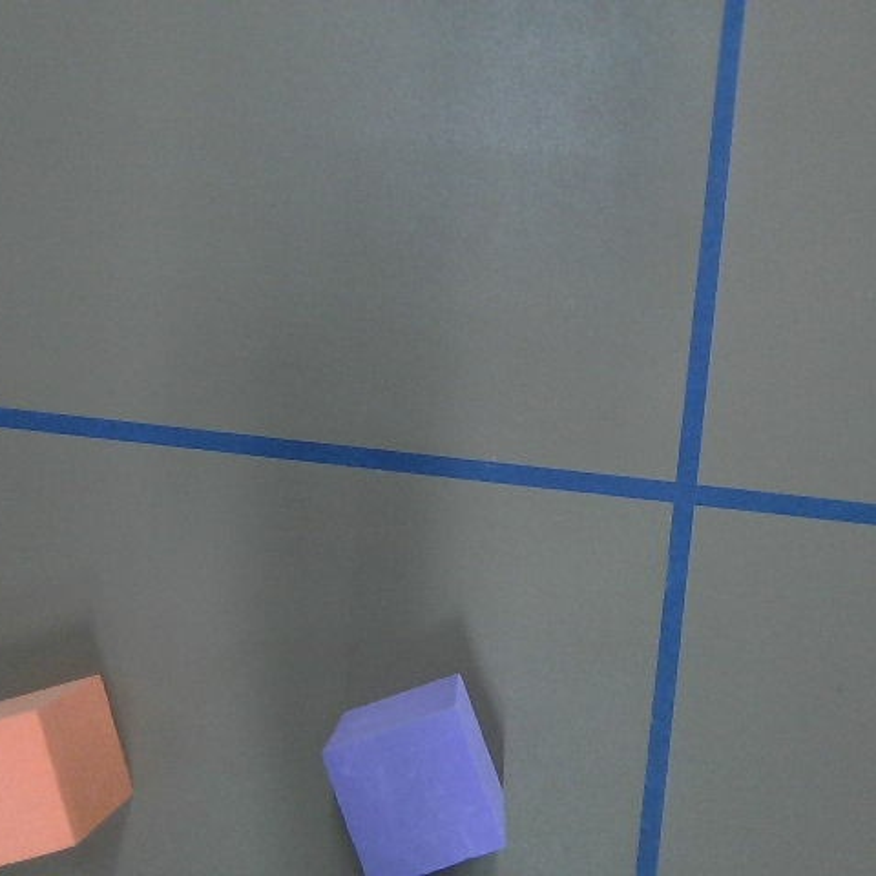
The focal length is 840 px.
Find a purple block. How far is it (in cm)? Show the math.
Location: (409, 765)
Edge pixels: (342, 808), (490, 757)
Size in pixels = √((490 - 342)² + (808 - 757)²) = 157 px
Physical size ≈ 6.5 cm
Distance = focal length × physical size / size in pixels = 840 × 6.5 / 157 = 34.8 cm
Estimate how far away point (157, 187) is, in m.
0.426
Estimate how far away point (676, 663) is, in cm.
40.8
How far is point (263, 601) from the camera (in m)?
0.417
